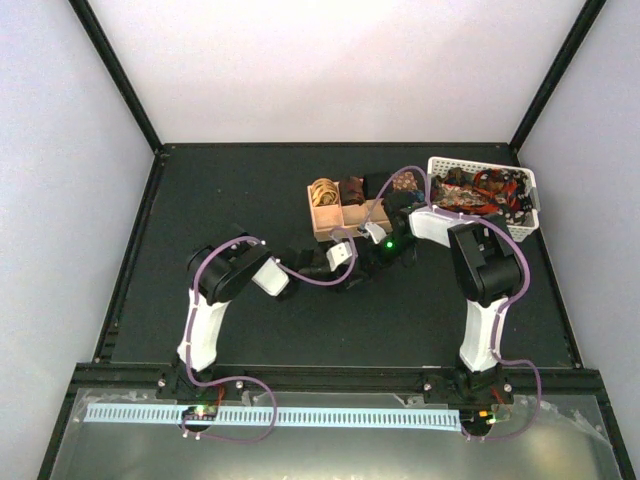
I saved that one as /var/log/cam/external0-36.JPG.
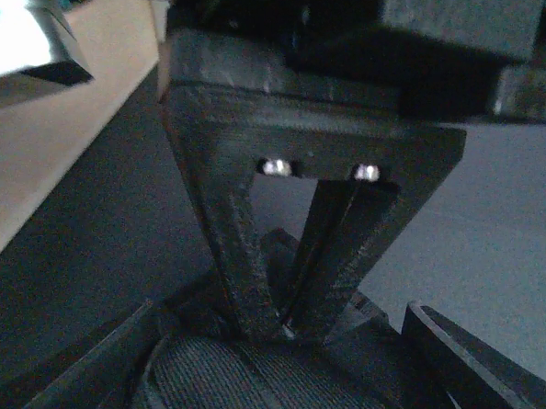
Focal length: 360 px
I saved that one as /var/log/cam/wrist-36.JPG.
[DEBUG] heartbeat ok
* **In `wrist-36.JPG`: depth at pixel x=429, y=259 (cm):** 14.4
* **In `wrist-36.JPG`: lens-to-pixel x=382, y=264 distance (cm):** 14.1
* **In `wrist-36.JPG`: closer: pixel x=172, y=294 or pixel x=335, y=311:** pixel x=335, y=311
